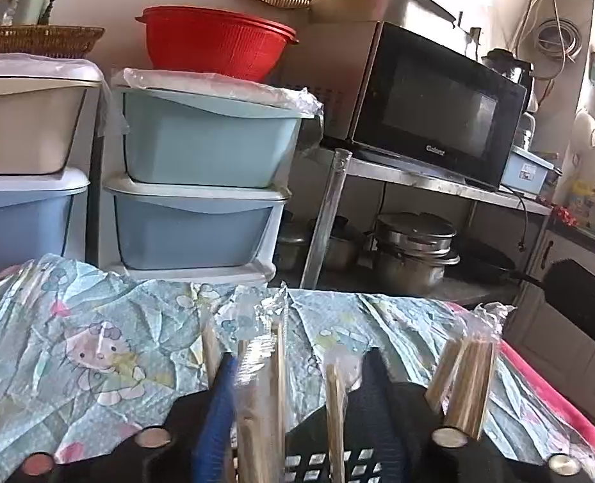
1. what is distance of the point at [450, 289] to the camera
It's about 48.0 inches away.
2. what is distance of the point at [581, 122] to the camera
It's about 59.1 inches away.
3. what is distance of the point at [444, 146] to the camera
It's about 30.7 inches away.
